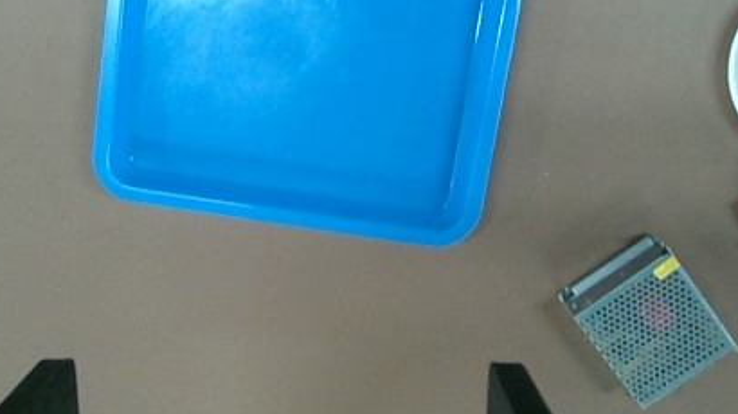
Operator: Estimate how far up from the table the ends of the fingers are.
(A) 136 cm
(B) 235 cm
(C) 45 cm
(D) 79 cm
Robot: (C) 45 cm
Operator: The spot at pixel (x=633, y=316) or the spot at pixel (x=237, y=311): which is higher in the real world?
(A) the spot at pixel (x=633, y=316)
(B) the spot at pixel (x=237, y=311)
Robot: (A) the spot at pixel (x=633, y=316)
